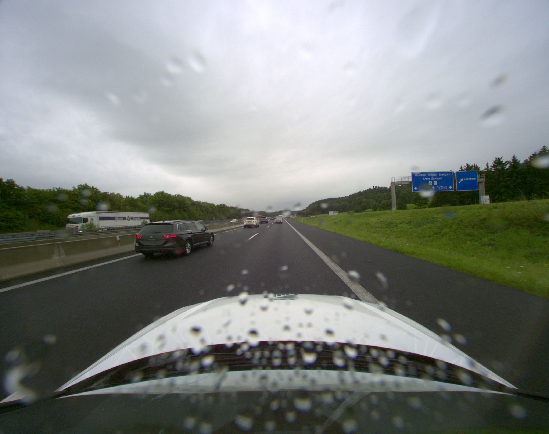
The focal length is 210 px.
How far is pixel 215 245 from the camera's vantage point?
11233 millimetres

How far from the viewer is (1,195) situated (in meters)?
39.7

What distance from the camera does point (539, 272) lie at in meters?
5.13

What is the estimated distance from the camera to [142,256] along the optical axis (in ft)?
22.4

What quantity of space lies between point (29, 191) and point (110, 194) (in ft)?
57.9

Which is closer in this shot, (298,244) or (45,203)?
(298,244)

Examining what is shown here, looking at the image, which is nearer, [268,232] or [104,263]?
[104,263]

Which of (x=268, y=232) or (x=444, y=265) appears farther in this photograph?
(x=268, y=232)

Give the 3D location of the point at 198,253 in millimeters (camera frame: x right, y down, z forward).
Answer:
(-3447, 1616, 8837)

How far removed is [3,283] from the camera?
5033 millimetres

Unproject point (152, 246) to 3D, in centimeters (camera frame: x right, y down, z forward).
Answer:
(-419, 101, 683)

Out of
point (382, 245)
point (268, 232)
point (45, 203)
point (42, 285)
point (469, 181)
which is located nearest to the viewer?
point (42, 285)

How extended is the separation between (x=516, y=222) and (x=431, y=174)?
40.3 metres

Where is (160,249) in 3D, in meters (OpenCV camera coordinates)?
(-3.94, 1.11, 6.83)

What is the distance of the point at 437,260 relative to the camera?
6674mm

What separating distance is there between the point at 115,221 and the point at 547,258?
166 feet

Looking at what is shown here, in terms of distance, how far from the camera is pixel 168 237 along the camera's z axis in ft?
23.3

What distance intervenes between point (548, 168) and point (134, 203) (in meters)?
124

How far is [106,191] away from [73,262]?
2743 inches

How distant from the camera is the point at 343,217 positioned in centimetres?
3963

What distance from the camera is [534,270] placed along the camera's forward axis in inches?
208

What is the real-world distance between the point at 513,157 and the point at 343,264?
89221mm

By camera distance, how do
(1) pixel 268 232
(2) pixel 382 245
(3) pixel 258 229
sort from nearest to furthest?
1. (2) pixel 382 245
2. (1) pixel 268 232
3. (3) pixel 258 229
